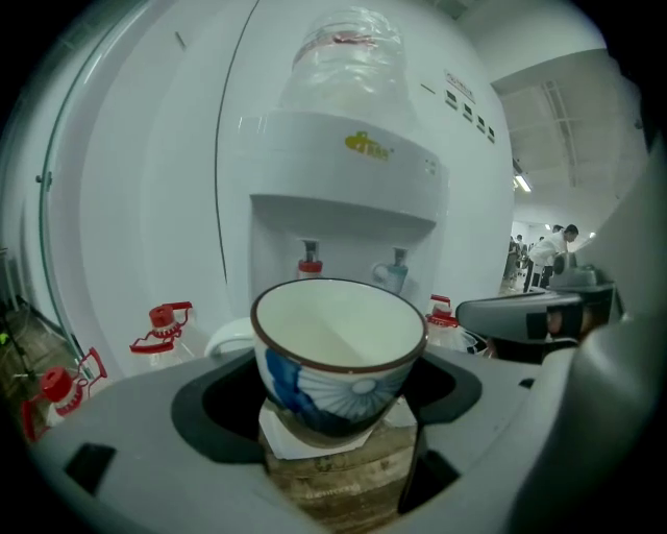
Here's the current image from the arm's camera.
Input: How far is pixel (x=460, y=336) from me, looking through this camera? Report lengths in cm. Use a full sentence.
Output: The photo places pixel (x=460, y=336) at a depth of 40.3 centimeters.
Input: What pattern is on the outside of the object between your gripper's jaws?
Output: a blue and white floral pattern
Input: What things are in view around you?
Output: cup, water dispenser, red-capped bottles, gripper, people
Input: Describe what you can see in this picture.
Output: A patterned cup sits between the gripper's jaws in front of a white water dispenser, with red-capped bottles nearby and people in the background.
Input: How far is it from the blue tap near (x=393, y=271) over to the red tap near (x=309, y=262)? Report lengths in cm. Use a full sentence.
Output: The direct distance between the blue tap near (x=393, y=271) and the red tap near (x=309, y=262) works out to 10.2 centimeters.
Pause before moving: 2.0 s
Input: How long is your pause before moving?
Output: 2.0 s
